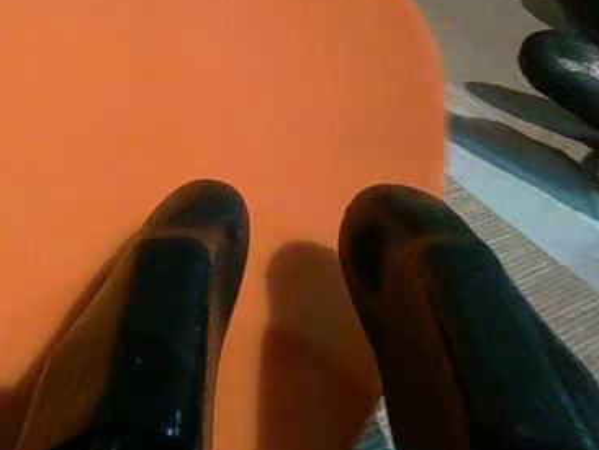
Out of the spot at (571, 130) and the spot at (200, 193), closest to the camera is the spot at (200, 193).
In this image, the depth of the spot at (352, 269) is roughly 9 cm.
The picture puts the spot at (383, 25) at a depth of 19 cm.
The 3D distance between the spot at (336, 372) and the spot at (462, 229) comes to 3 cm.
